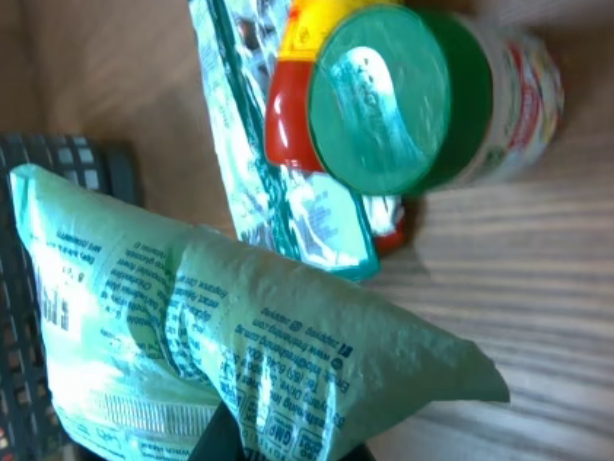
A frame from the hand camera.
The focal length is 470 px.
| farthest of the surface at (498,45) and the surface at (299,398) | the surface at (498,45) |
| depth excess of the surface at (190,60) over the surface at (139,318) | 33.6 cm |
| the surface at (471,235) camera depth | 23.8 cm |
